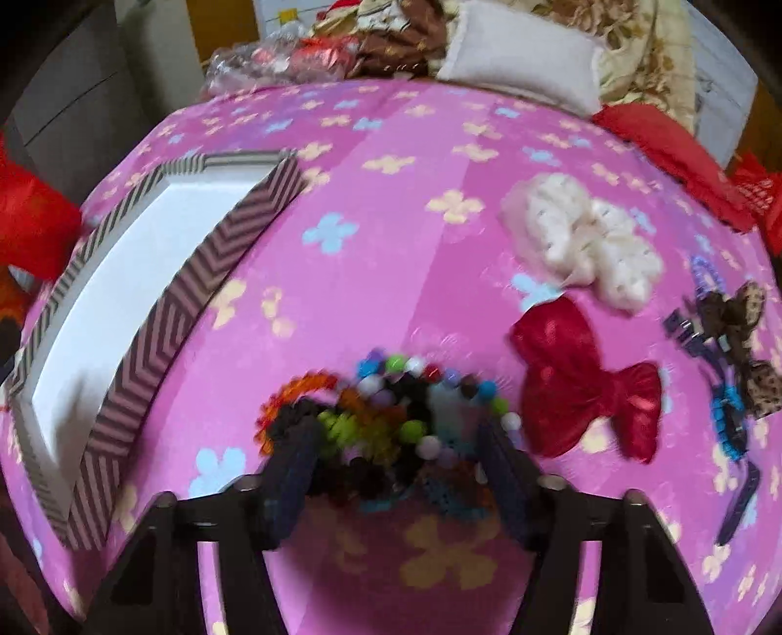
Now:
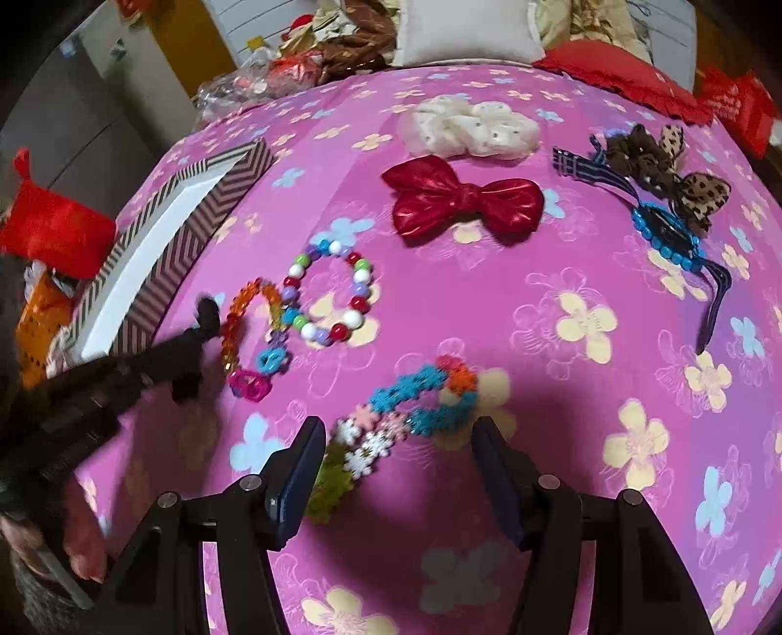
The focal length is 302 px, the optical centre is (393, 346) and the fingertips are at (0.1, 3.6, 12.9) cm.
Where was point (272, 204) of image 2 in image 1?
[307, 282]
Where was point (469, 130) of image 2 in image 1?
[612, 268]
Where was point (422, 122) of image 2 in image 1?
[540, 213]
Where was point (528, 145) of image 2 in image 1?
[648, 291]
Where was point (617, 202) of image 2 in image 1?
[703, 382]
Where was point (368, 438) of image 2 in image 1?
out of view
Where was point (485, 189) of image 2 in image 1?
[625, 380]
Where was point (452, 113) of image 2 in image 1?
[578, 214]
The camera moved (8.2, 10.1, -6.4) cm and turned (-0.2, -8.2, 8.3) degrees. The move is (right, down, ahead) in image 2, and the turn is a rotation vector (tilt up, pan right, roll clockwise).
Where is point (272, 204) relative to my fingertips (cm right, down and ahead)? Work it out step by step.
Match in image 1: (307, 282)
Lens distortion: too large to triangulate
Depth by eye: about 24.4 cm
Right of the camera: about -11.4 cm
Down from the camera: about -13.3 cm
From the fingertips = (right, down, depth) - fingertips = (-11.4, -13.3, 24.4) - (0.1, 3.6, 12.9) = (-11.5, -16.9, 11.5) cm
Would closing now pinch that exact spot? no
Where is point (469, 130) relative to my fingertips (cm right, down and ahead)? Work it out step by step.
Match in image 1: (612, 268)
Lens distortion: too large to triangulate
Depth by eye: about 18.5 cm
Right of the camera: about 5.9 cm
Down from the camera: about -16.8 cm
From the fingertips = (right, down, depth) - fingertips = (5.9, -16.8, 18.5) - (0.1, 3.6, 12.9) = (5.8, -20.4, 5.6) cm
Would closing now pinch that exact spot? no
